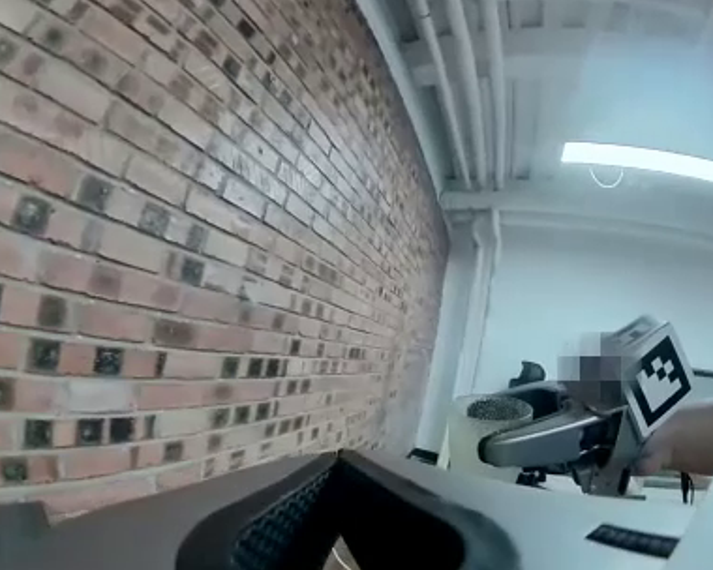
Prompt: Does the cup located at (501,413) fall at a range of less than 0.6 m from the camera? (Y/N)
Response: Y.

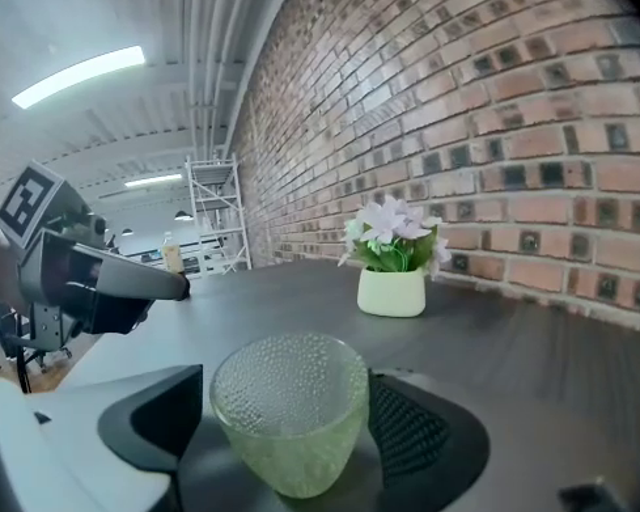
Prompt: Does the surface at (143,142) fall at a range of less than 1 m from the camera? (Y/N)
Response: N.

